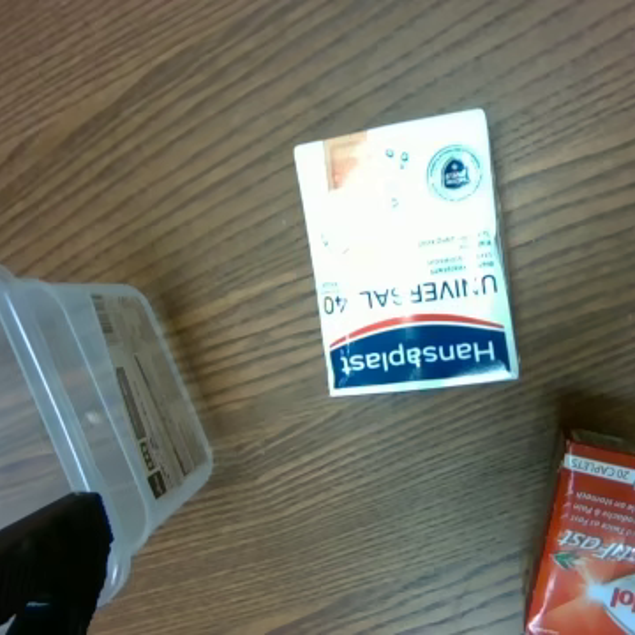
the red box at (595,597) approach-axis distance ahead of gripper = 3.7 inches
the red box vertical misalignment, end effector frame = down: 5.2 inches
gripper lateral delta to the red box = right: 3.6 inches
